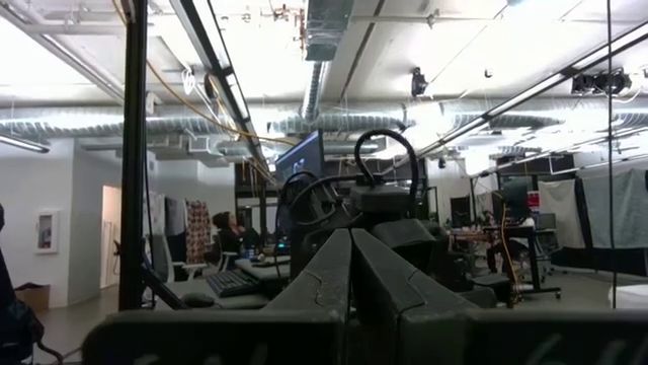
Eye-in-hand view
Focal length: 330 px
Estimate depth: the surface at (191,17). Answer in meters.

2.104

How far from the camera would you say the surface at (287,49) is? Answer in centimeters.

326.4

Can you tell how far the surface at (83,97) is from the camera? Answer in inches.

158.2

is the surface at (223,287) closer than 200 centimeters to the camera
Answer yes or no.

Yes.

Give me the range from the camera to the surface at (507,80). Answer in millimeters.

4075

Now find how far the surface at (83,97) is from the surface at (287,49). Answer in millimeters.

2722

